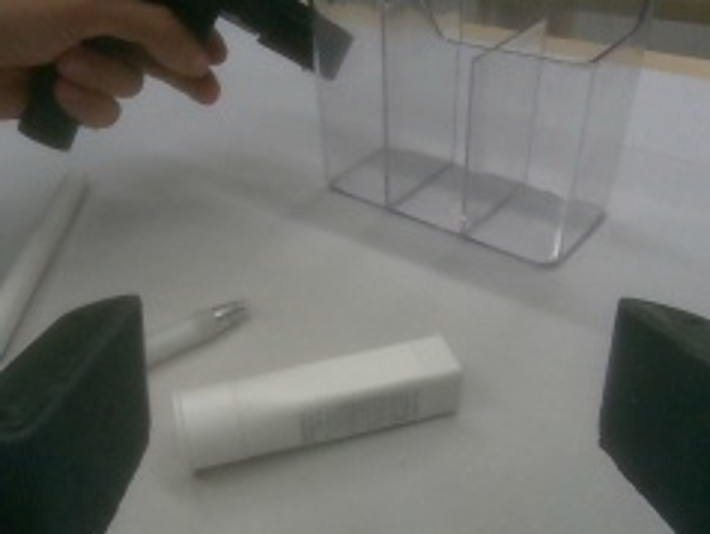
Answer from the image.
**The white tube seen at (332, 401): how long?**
About 0.086 m.

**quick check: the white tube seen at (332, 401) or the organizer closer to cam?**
The white tube.

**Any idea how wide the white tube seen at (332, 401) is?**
About 0.023 m.

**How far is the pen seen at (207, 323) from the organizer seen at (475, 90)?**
About 0.136 m.

